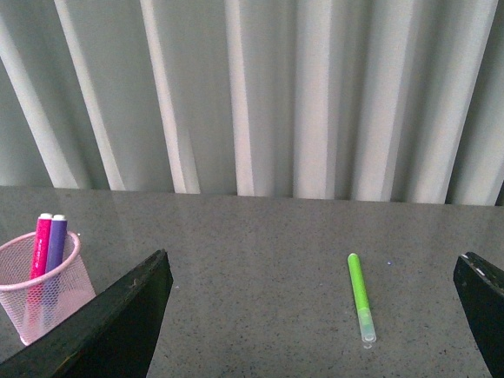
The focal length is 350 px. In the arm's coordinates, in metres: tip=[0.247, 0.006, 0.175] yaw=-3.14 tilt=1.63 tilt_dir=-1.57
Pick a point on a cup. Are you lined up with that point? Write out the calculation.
Cup: pixel (43, 297)
Spot straight below the gripper: below the picture
Offset right in the picture ≈ -0.240 m
Offset up in the picture ≈ 0.165 m
Picture right, in the arm's axes = (cos(yaw), sin(yaw)) = (cos(-3.14), sin(-3.14)) = (-1.000, -0.002)
Picture up, in the arm's axes = (-sin(yaw), cos(yaw)) = (0.002, -1.000)
Move = offset right * picture right + offset up * picture up = -0.240 * (-1.000, -0.002) + 0.165 * (0.002, -1.000) = (0.240, -0.165) m
New position = tip + move = (0.247, 0.006) + (0.240, -0.165) = (0.487, -0.159) m
Length of the move = sqrt(0.240^2 + (-0.165)^2) = 0.291 m
Lined up (within 0.02 m)? 0.291 >= 0.02, so no
